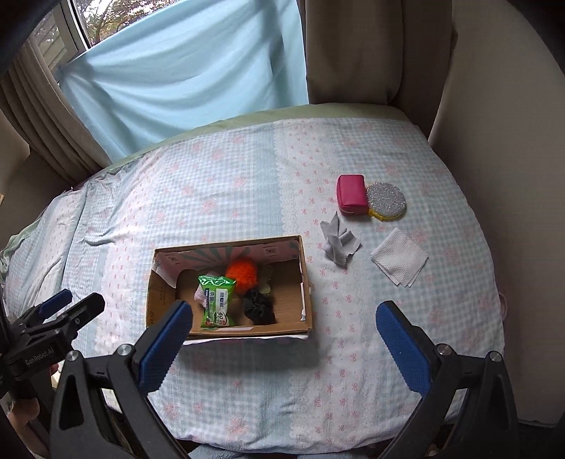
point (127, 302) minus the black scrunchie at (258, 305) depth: 0.082 m.
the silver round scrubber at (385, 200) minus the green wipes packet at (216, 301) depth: 0.090 m.
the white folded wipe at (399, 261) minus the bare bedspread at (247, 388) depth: 0.067 m.
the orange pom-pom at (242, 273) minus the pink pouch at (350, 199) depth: -0.066 m.
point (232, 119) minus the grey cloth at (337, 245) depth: 0.330 m.
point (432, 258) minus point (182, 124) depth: -0.549 m.
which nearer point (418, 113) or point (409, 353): Point (409, 353).
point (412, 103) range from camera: 0.657 m.
